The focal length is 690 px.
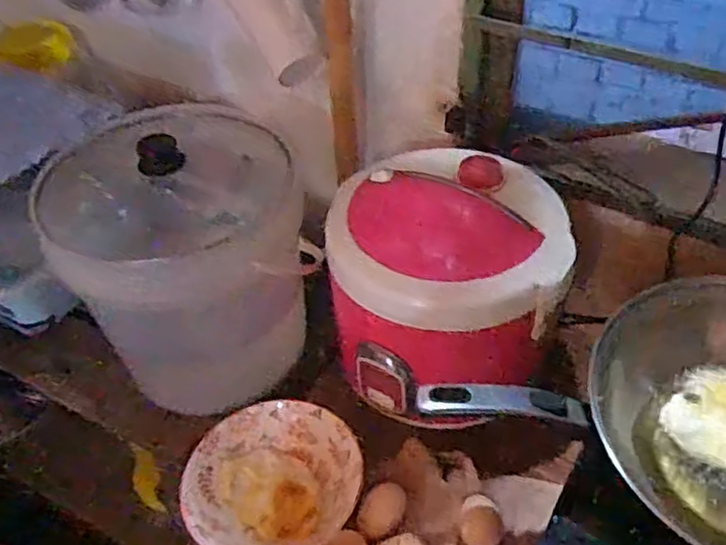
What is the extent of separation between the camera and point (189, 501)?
705 millimetres

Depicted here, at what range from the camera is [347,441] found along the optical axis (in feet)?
2.459

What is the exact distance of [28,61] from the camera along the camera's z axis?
1130mm

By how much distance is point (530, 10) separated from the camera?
1883 millimetres

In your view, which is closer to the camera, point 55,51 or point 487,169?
point 487,169

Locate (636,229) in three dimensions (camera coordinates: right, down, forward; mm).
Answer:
(348, -54, 841)

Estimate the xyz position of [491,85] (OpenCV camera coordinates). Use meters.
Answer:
(0.163, -0.235, 0.840)

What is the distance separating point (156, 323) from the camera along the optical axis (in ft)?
2.552

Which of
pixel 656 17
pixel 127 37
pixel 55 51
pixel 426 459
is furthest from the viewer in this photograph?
pixel 656 17

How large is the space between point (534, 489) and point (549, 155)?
440 mm

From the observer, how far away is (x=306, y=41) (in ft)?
2.712

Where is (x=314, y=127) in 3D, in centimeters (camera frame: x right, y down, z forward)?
(-7.3, -23.0, 108.8)

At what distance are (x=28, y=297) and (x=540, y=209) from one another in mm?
620

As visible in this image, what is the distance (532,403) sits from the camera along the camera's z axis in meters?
0.607

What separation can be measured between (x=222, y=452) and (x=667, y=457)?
18.15 inches

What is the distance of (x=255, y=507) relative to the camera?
739 mm

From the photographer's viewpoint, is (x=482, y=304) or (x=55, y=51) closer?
(x=482, y=304)

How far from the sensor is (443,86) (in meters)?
0.868

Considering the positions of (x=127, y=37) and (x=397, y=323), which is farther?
(x=127, y=37)

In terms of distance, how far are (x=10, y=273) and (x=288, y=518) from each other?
0.439 metres

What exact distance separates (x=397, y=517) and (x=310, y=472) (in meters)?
0.105

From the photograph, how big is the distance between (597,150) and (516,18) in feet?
0.794

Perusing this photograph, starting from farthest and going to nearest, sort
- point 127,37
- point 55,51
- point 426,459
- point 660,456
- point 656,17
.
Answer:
1. point 656,17
2. point 55,51
3. point 127,37
4. point 426,459
5. point 660,456
